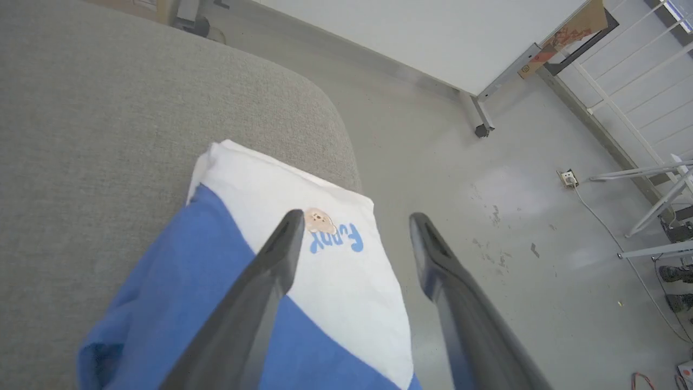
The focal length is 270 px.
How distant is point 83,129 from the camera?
15.6 cm

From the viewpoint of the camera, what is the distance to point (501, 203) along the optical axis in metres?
0.995

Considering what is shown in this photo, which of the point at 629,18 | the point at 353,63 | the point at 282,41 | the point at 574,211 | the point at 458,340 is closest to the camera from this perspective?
the point at 458,340

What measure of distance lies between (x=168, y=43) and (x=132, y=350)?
24.2cm

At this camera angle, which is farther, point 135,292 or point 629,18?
point 629,18

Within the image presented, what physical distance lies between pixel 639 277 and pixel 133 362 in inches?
74.59

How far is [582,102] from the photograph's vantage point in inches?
86.65

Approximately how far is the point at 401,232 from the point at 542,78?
2238 mm

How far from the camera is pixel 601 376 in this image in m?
0.797

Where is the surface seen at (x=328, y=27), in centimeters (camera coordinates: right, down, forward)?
(-5.5, -53.5, 84.7)

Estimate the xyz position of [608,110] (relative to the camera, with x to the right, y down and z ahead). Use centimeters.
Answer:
(211.8, -67.5, 206.9)

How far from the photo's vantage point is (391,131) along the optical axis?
91.4cm

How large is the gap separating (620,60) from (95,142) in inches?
120.66

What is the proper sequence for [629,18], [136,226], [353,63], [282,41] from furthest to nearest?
[629,18] → [353,63] → [282,41] → [136,226]

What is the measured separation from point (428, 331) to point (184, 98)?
0.649 metres

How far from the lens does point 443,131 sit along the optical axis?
1.060 meters

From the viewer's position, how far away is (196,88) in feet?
0.703

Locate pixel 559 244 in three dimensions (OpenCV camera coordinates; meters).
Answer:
(0.844, 0.197, 1.041)

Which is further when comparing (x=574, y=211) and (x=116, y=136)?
(x=574, y=211)

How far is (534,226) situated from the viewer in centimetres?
102.3

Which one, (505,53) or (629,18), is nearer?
(505,53)

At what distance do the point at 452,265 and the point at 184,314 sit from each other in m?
0.106

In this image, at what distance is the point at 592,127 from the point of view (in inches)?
81.70
